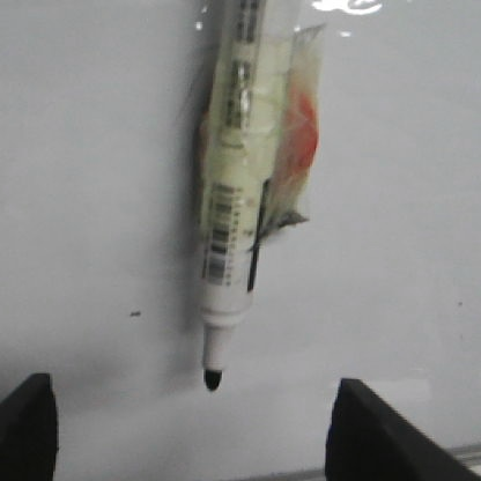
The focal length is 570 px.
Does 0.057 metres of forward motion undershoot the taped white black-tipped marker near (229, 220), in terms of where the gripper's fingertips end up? No.
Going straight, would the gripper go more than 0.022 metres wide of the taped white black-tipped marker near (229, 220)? Yes.
